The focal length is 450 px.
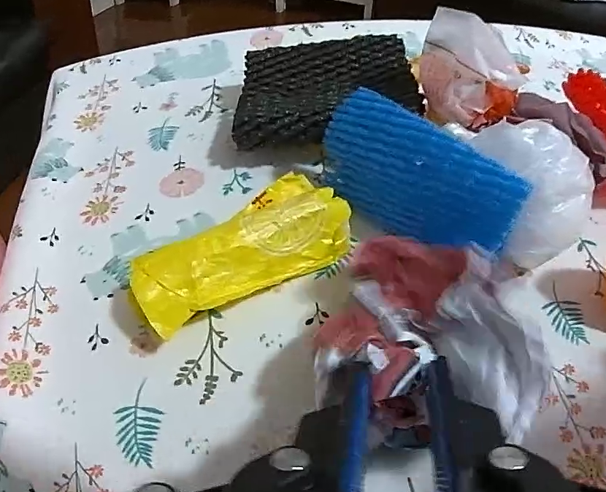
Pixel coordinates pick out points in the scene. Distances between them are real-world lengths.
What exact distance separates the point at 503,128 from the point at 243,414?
0.490 ft

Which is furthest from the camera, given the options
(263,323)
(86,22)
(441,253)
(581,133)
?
(86,22)

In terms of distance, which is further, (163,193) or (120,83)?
(120,83)

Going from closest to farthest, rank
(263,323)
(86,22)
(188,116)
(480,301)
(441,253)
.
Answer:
(480,301) → (441,253) → (263,323) → (188,116) → (86,22)

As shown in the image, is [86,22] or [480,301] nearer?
[480,301]

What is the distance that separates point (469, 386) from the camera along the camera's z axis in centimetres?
11.4

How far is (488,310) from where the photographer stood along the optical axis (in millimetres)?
125

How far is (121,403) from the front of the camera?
0.151m

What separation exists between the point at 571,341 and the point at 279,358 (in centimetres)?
11.8

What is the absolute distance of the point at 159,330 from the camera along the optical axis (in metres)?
0.152

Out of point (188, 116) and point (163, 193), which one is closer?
point (163, 193)

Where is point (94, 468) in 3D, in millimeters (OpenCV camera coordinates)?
(-79, 76, 135)

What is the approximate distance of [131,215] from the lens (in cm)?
21.1

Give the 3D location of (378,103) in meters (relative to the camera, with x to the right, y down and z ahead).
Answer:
(0.030, -0.060, 0.181)

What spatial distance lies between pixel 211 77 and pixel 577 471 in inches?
11.82

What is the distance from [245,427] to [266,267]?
60 mm

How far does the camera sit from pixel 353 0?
142.9cm

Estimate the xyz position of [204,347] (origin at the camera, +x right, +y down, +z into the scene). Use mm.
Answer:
(-39, 38, 167)

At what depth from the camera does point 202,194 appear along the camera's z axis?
0.220 meters

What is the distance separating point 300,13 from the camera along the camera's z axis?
1.547 meters

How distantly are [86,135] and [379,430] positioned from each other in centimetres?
23.9

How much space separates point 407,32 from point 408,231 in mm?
214

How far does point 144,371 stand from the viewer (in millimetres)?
160
